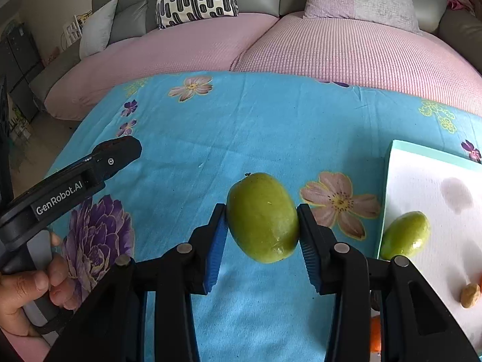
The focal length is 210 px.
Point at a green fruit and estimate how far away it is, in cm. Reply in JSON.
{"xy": [261, 212], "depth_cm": 9.4}
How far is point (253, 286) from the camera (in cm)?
15.5
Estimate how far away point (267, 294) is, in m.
0.15
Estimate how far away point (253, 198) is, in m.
0.10
